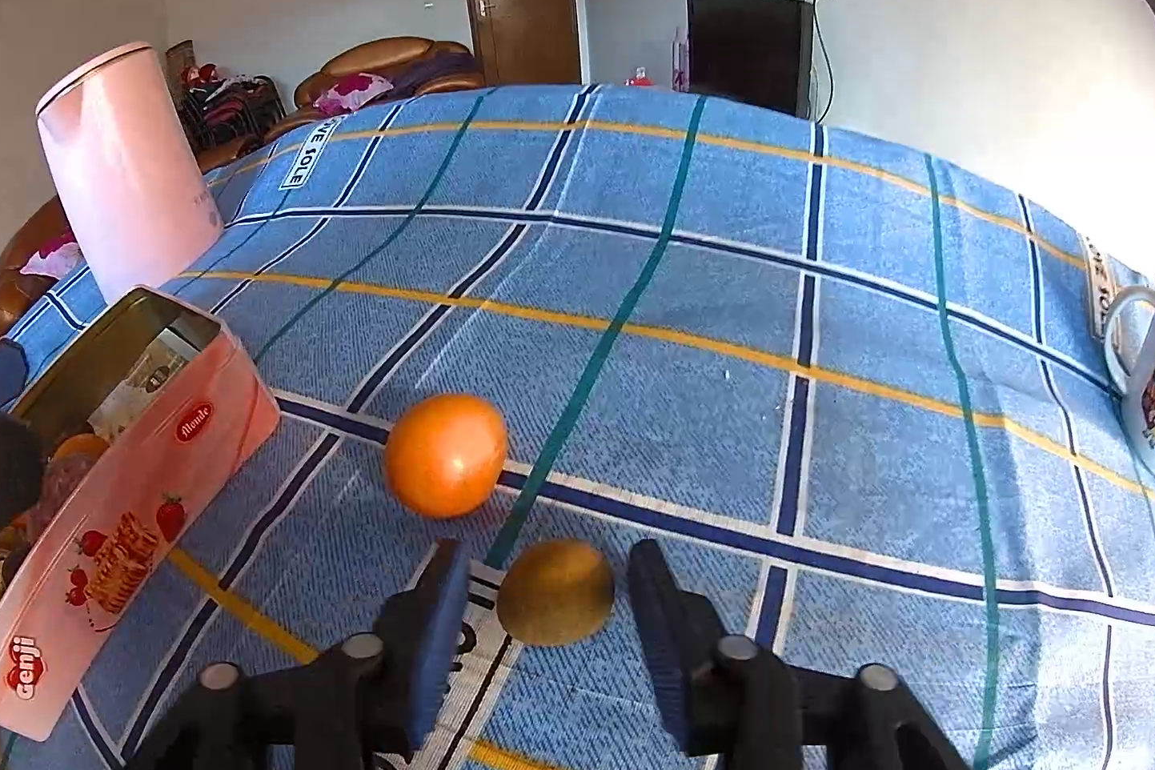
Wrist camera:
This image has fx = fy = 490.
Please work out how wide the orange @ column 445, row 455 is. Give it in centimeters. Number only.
3.5
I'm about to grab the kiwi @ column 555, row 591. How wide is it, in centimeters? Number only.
2.8
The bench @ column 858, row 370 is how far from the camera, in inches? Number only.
6.6
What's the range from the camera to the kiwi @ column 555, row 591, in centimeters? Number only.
10.5
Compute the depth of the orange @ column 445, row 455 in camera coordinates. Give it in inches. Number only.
5.1
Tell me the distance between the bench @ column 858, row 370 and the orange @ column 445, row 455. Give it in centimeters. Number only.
16.0
